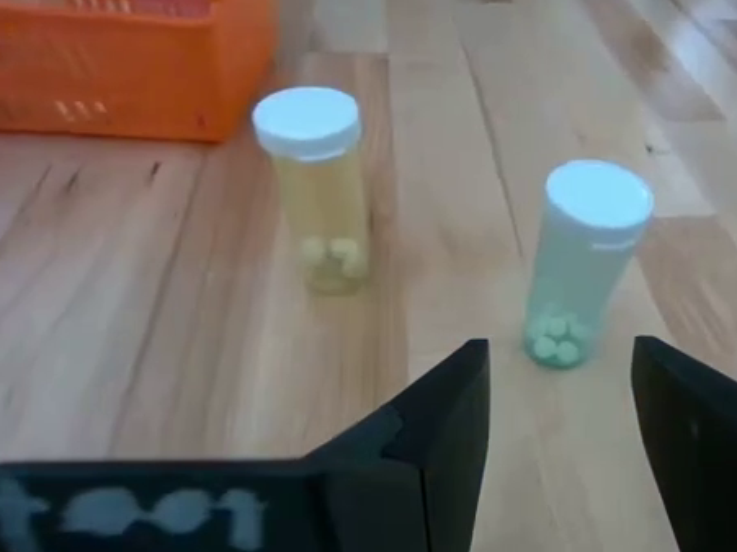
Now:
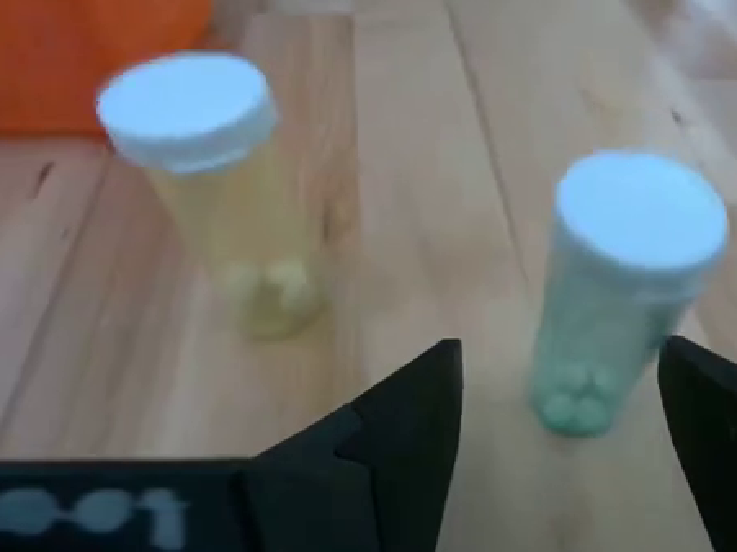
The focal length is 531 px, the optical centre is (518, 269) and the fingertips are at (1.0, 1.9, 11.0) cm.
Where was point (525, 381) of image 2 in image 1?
[520, 329]
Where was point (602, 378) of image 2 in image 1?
[576, 327]
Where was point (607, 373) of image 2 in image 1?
[579, 323]
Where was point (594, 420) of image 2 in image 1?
[569, 357]
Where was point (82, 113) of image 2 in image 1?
[192, 126]
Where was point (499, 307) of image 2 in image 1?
[502, 282]
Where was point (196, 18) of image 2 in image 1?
[263, 54]
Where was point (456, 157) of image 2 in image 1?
[472, 172]
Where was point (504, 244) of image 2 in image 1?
[509, 238]
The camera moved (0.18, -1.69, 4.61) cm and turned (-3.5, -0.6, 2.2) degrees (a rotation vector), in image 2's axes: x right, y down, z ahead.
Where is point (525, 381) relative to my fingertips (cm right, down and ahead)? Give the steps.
In image 1: (520, 329)
Lens distortion: small
Without the rotation = (520, 329) rotated by (3.5, 0.6, -2.2) degrees = (527, 296)
Parallax in y = 296 − 381 = -85 px
Pixels from centre = 296 − 269 = 27 px
Depth = (focal length × move down − pixels from centre × move ahead) ÷ parallax = (531 × (-1.69) − 27 × 4.61) ÷ (-85) = (-897.39 − 124.47) ÷ (-85) = -1021.86 ÷ (-85) = 12.0 cm
Right of the camera = (x − centre x) × depth ÷ focal length = (525 − 518) × 12.0 ÷ 531 = 0.2 cm
Down from the camera = (y − centre y) × depth ÷ focal length = (381 − 269) × 12.0 ÷ 531 = 2.5 cm
Offset = (right, down, depth) − fingertips = (0.2, 2.5, 12.0) − (1.0, 1.9, 11.0) = (-0.8, 0.6, 1.0) cm
Between the fingers? maybe
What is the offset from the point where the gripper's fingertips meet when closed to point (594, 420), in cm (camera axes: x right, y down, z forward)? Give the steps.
In image 1: (569, 357)
Lens distortion: small
Without the rotation = (569, 357) rotated by (3.5, 0.6, -2.2) degrees = (577, 322)
Parallax in y = 322 − 420 = -98 px
Pixels from centre = 322 − 269 = 53 px
Depth = (focal length × move down − pixels from centre × move ahead) ÷ parallax = (531 × (-1.69) − 53 × 4.61) ÷ (-98) = (-897.39 − 244.33) ÷ (-98) = -1141.72 ÷ (-98) = 11.7 cm
Right of the camera = (x − centre x) × depth ÷ focal length = (594 − 518) × 11.7 ÷ 531 = 1.7 cm
Down from the camera = (y − centre y) × depth ÷ focal length = (420 − 269) × 11.7 ÷ 531 = 3.3 cm
Offset = (right, down, depth) − fingertips = (1.7, 3.3, 11.7) − (1.0, 1.9, 11.0) = (0.7, 1.4, 0.7) cm
Between the fingers? maybe
